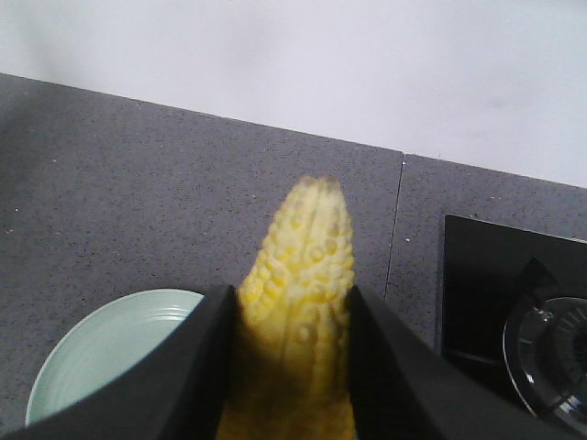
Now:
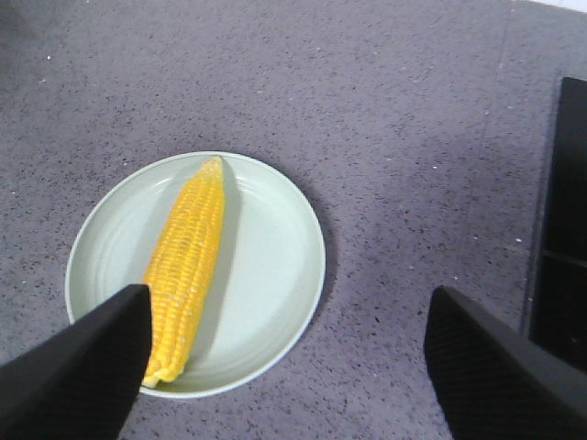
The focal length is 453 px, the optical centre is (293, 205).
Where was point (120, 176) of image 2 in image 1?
[79, 315]
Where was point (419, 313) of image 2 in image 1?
hidden
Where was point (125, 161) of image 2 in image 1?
[84, 301]
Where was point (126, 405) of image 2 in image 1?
on the gripper
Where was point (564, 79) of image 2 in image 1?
[446, 216]
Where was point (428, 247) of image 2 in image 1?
hidden
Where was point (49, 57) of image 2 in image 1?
[17, 209]
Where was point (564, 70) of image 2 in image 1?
[446, 209]
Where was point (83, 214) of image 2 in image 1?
[43, 354]
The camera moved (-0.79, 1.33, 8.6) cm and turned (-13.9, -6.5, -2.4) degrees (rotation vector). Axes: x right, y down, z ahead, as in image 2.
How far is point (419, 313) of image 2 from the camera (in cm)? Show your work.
In image 1: hidden, so can't triangulate
Depth by eye ≈ 35.3 cm
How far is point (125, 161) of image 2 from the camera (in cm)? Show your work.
In image 1: (84, 301)
Lens distortion: small
With the camera's turn undone = (84, 301) rotated by (13.9, 6.5, 2.4) degrees = (146, 181)
Parallax in x = 146 - 125 = 21 px
Pixels from centre = 146 - 293 = -147 px
Depth = (focal length × move right - pixels from centre × move ahead) / parallax = (453 × (-0.79) - (-147) × 8.6) / 21 = (-357.87 - (-1264.2)) / 21 = 906.33 / 21 = 43.2 cm
